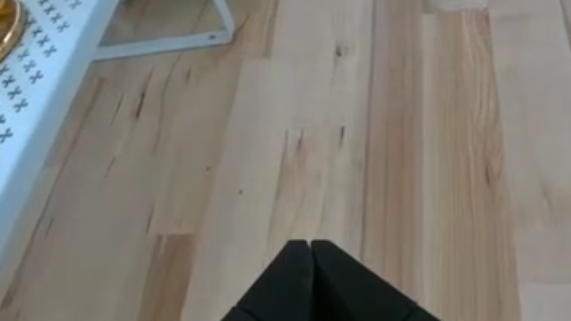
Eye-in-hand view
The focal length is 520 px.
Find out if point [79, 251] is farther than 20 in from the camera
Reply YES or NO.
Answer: NO
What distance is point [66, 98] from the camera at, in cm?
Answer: roughly 24.5 cm
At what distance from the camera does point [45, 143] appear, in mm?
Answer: roughly 231 mm
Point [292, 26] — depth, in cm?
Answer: roughly 44.9 cm
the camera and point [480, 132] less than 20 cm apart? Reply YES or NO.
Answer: NO
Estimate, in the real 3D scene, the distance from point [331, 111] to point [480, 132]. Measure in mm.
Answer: roughly 102 mm
